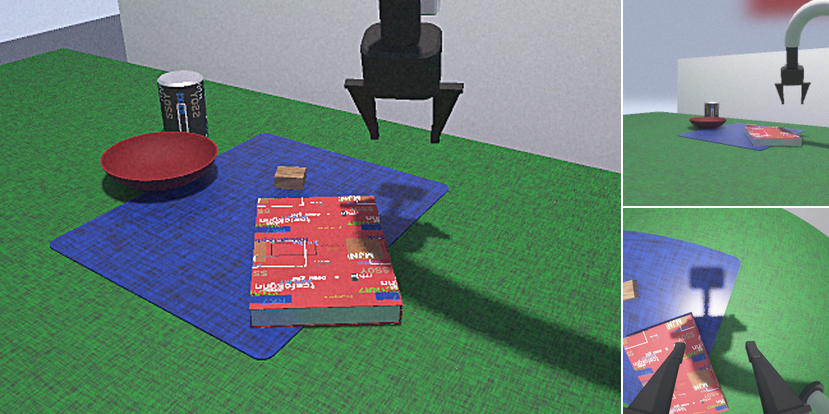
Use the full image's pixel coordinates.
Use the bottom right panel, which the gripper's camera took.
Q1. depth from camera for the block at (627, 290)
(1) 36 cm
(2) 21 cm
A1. 2

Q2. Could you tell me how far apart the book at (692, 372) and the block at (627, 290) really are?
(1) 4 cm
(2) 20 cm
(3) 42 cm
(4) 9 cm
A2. 2

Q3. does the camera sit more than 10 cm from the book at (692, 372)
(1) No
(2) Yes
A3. 2

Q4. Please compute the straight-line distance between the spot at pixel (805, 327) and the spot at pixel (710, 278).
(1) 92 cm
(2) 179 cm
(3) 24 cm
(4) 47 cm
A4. 3

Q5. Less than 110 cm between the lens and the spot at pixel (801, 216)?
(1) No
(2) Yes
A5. 2

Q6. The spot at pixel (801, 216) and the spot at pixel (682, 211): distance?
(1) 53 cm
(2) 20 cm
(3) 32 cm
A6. 1

